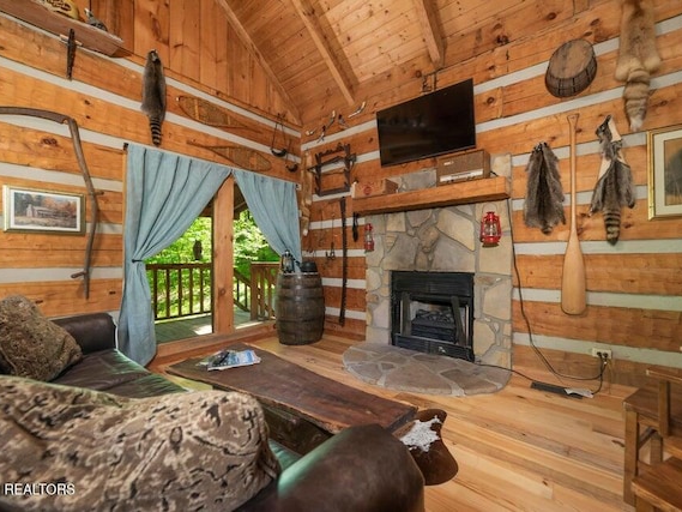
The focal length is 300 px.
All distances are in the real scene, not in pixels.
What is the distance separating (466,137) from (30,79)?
353cm

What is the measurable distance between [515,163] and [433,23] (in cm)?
153

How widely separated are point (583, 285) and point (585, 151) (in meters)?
1.01

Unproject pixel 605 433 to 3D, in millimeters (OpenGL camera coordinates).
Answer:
(1479, -987, -1629)

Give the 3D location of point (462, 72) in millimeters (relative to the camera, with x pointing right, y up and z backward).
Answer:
(1156, 1740, -2828)

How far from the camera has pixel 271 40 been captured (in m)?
3.63

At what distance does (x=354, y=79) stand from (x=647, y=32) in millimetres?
2596

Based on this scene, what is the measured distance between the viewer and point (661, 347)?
1.95m

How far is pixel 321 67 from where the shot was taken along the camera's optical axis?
3.67 m

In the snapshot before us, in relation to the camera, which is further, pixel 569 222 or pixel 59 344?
pixel 569 222

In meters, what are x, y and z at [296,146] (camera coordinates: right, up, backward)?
(-0.60, 1.52, -4.24)

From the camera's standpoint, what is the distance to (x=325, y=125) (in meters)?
3.95

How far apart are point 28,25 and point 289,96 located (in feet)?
7.97

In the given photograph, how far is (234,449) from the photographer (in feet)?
1.72

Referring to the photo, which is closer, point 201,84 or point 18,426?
point 18,426

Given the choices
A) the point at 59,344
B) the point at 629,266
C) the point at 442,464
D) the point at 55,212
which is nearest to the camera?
the point at 442,464

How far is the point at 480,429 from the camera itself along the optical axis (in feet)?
5.64

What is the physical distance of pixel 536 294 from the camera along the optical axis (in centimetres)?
242

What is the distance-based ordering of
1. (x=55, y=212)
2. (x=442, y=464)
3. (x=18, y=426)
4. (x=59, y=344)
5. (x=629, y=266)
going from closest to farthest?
(x=18, y=426), (x=442, y=464), (x=59, y=344), (x=629, y=266), (x=55, y=212)

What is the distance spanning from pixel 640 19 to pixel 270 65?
141 inches

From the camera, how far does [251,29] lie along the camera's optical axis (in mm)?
3613

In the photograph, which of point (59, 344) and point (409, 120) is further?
point (409, 120)

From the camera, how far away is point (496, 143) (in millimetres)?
2642
